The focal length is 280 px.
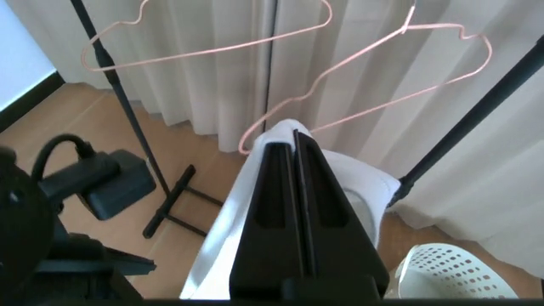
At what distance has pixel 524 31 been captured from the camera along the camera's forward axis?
59.8 centimetres

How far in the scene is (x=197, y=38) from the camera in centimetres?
99.2

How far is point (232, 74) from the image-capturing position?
1.037 meters

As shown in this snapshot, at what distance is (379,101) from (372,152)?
0.879ft

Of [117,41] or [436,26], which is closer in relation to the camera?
[436,26]

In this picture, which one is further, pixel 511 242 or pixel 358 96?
pixel 511 242

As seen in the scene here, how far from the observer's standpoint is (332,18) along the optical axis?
0.732 m

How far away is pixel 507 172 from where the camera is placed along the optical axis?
34.18 inches

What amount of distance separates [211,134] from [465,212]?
1251mm

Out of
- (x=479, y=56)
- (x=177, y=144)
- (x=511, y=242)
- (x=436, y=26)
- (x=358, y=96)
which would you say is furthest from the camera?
(x=177, y=144)

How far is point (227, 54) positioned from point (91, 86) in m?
1.207

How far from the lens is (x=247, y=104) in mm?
1186

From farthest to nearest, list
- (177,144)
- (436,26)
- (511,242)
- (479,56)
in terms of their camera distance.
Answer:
(177,144) → (511,242) → (479,56) → (436,26)

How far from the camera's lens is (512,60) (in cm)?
63.8

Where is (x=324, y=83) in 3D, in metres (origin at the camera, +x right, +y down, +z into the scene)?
(0.169, -0.226, 0.888)

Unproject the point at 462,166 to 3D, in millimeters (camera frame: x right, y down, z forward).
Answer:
(661, 40, 953)

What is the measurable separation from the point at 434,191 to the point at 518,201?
0.253m

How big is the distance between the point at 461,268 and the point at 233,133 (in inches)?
42.82

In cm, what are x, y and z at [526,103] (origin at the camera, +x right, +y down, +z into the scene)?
(65.6, -13.2, 70.9)

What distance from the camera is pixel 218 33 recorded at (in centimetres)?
88.9

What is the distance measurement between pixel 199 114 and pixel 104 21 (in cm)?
53.2

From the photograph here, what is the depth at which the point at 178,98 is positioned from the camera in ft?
4.607
